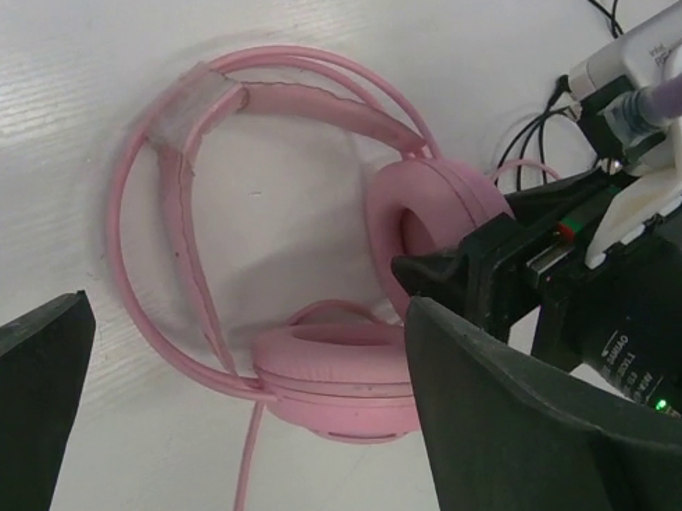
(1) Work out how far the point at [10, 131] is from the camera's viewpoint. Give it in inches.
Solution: 10.5 in
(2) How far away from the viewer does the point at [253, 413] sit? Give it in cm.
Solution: 35.5 cm
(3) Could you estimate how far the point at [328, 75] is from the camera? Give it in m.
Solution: 0.347 m
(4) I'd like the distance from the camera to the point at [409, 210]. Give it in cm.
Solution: 33.0 cm
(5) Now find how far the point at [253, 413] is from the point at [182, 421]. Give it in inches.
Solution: 1.7 in
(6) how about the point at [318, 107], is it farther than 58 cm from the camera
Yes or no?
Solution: no
